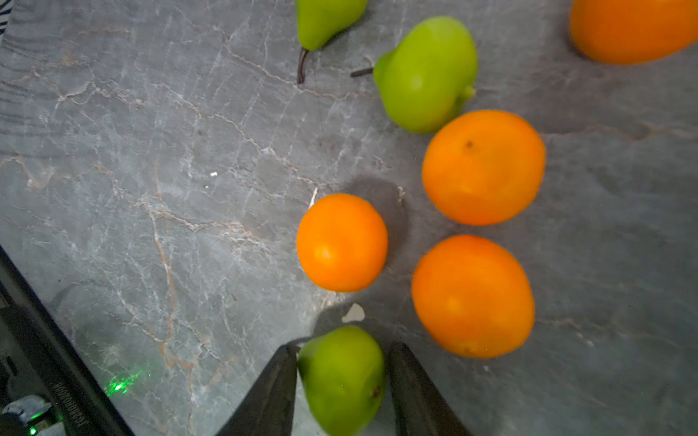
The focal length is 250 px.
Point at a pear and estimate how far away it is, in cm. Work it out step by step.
Location: (341, 382)
Opposite edges: (305, 392), (385, 371)
Size in pixels = √((385 − 305)² + (392 − 371)²) = 83 px
Actual size ≈ 2.8 cm
Depth = focal length × actual size / size in pixels = 250 × 2.8 / 83 = 8.4 cm
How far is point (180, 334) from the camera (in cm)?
13.3
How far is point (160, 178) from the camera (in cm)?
14.2
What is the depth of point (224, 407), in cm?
12.2
